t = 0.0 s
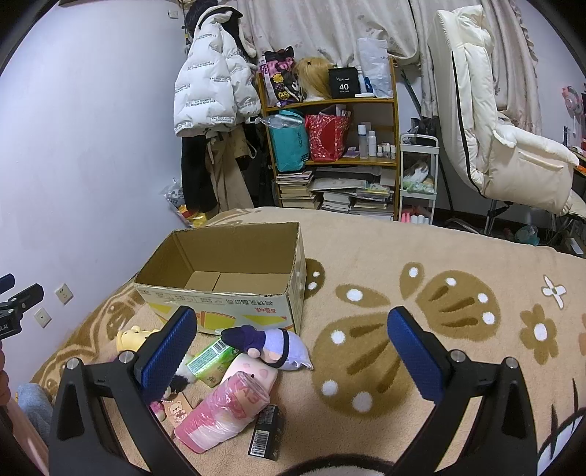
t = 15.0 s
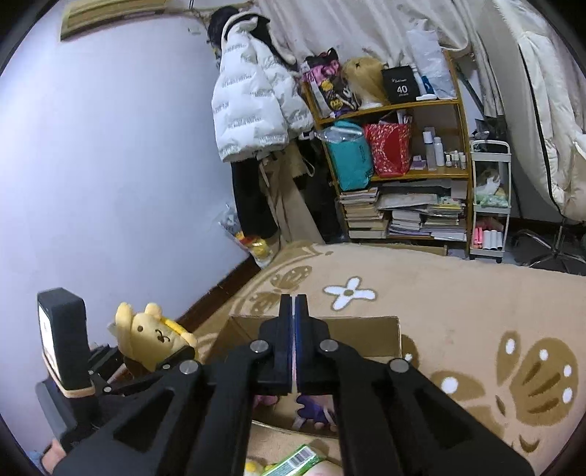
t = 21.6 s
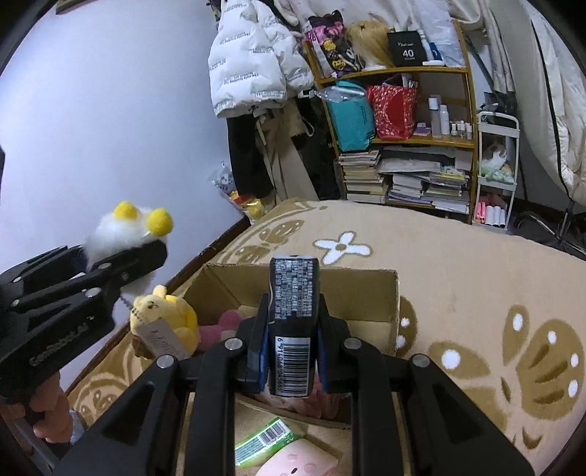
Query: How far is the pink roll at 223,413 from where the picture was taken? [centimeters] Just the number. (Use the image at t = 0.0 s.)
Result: 16.9
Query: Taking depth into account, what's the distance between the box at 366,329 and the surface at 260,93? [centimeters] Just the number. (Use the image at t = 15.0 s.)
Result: 90.0
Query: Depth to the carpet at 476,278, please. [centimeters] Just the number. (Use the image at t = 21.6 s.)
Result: 26.2
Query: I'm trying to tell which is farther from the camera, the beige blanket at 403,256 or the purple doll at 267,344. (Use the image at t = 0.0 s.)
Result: beige blanket
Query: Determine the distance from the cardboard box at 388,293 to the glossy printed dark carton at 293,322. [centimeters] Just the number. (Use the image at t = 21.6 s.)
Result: 16.5
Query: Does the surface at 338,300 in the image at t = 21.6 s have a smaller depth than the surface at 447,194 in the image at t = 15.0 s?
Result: Yes
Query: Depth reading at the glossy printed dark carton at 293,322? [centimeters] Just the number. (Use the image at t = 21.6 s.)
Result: 8.6
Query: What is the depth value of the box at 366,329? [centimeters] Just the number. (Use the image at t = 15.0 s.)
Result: 24.7
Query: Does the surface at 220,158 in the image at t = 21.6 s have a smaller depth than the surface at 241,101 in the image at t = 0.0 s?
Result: No
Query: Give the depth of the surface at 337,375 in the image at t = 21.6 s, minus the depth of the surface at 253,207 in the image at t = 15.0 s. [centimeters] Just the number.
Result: -105.9
